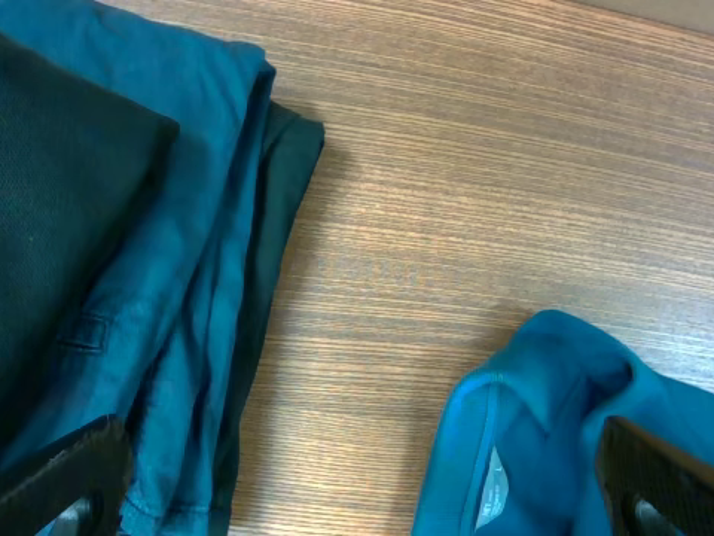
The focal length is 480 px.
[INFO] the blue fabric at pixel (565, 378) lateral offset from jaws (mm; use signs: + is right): 108
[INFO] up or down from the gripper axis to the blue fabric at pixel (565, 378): down
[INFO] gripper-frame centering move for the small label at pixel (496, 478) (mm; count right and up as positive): 72, -147
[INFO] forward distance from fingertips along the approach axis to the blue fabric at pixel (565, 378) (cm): 13.7
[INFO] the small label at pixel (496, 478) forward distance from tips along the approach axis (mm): 116
